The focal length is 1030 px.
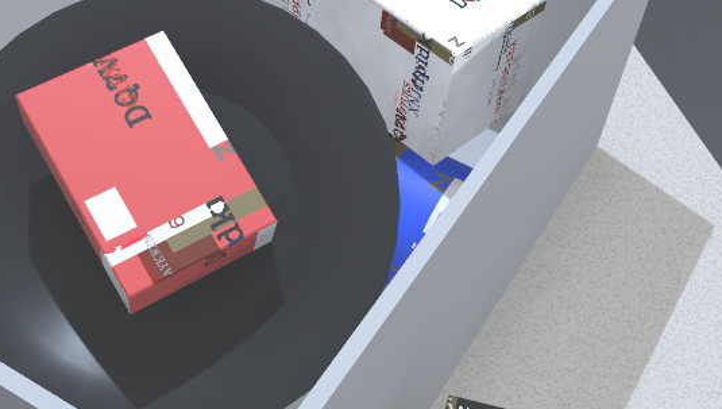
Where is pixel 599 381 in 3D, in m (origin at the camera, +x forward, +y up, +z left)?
(0.528, -0.091, -0.123)

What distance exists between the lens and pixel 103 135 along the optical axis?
422 mm

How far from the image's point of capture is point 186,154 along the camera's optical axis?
0.426m

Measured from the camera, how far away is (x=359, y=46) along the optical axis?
1.667ft

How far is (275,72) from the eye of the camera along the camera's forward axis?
18.20 inches

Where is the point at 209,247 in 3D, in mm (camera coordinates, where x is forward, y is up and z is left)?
(414, -17, 61)

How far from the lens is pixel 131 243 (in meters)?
0.409

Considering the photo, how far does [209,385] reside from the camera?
423mm

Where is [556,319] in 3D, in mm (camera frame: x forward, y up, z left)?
(551, -62, -105)

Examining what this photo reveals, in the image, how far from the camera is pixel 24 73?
0.462 m

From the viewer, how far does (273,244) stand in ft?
1.470

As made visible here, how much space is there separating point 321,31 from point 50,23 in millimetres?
134

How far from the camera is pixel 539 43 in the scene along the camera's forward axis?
604 mm
